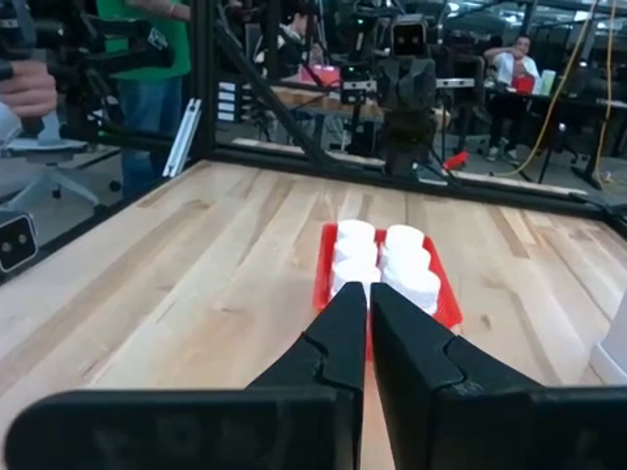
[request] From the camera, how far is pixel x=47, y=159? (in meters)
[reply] About 2.415 m from the camera.
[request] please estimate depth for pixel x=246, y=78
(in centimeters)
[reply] The depth is 74.5 cm.
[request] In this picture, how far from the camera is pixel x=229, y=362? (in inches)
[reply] Around 13.1 in.
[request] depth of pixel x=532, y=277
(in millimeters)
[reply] 504 mm, roughly.
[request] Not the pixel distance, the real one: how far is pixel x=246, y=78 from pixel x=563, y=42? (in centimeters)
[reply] I get 401.3 cm.
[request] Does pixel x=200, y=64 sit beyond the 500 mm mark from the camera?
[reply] Yes.
